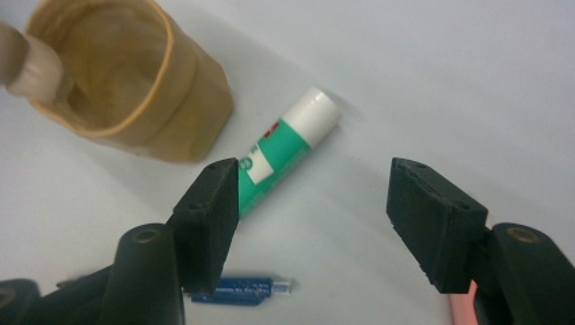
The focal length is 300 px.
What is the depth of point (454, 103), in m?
0.17
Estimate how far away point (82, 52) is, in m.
0.15
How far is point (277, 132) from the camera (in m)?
0.16
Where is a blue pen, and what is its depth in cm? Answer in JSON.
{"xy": [238, 289], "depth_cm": 16.3}
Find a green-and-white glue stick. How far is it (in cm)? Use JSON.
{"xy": [288, 145], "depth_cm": 15.5}
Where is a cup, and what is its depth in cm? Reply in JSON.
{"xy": [128, 81], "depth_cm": 19.0}
